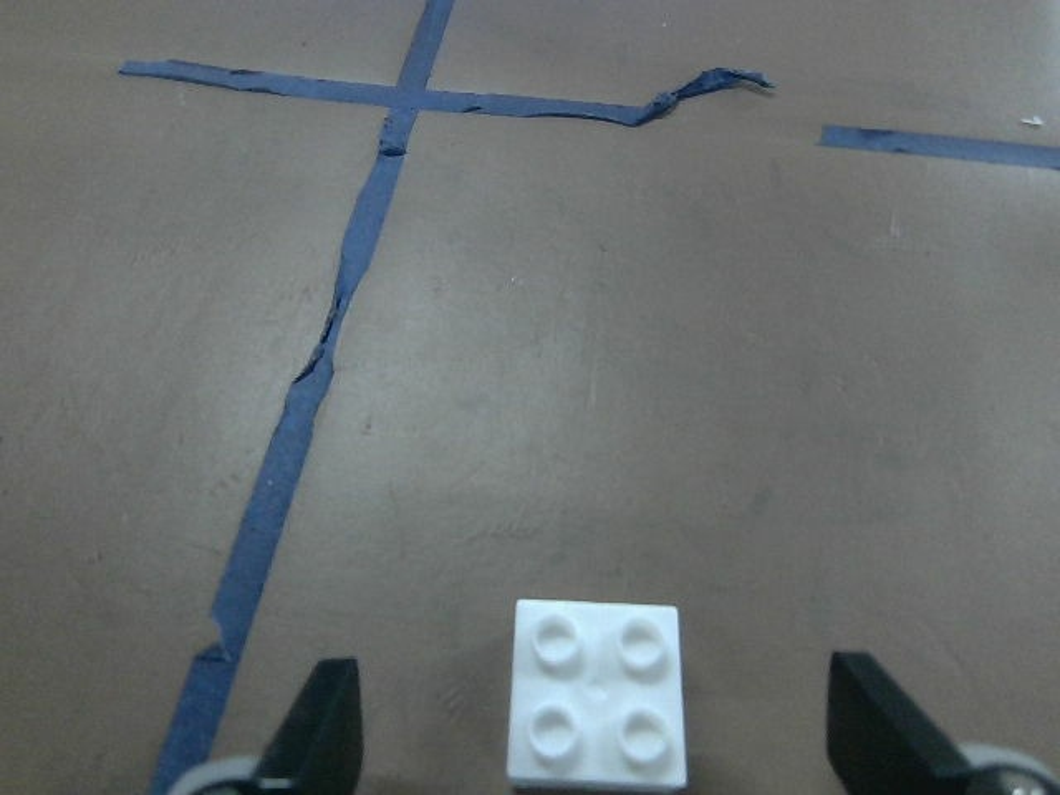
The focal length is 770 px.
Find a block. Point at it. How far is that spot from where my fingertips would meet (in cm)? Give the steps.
Where the fingertips would meet: pixel (591, 680), depth: about 16.0 cm
Block: pixel (598, 708), depth: about 14.1 cm
Forward = object depth - fingertip depth = 14.1 - 16.0 = -1.9 cm
Right of the fingertips: about 0.0 cm
Down from the fingertips: about -0.2 cm
Total distance = sqrt(forward^2 + right^2 + down^2) = sqrt((-1.9)^2 + 0.0^2 + (-0.2)^2) = 1.9 cm
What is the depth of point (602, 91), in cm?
26.0
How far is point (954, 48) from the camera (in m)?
0.272
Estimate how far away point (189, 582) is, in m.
0.174
